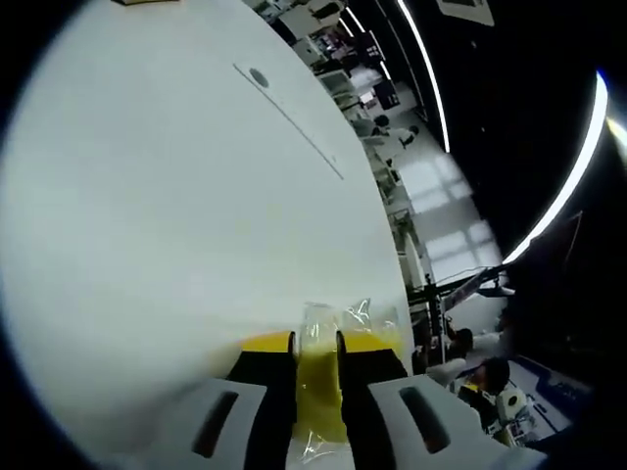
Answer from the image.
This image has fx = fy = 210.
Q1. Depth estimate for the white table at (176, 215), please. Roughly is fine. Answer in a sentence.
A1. In this image, the depth of the white table at (176, 215) is roughly 9 centimeters.

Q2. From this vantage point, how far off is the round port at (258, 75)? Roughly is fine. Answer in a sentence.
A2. The distance between the camera and the round port at (258, 75) comes out to 23 centimeters.

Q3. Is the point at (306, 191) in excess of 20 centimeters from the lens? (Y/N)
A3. Y

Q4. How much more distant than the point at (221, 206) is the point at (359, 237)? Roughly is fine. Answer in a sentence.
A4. Taking the point at (221, 206) as the reference, the point at (359, 237) is farther away by 24 centimeters.

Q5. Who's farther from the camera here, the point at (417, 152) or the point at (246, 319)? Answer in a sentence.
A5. Between the point at (417, 152) and the point at (246, 319), the more distant from the lens is the point at (417, 152).

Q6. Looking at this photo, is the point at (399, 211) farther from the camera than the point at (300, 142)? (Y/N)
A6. Y

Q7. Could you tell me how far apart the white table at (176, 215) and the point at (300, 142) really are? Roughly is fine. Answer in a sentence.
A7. The Euclidean distance from the white table at (176, 215) to the point at (300, 142) measures 22 centimeters.

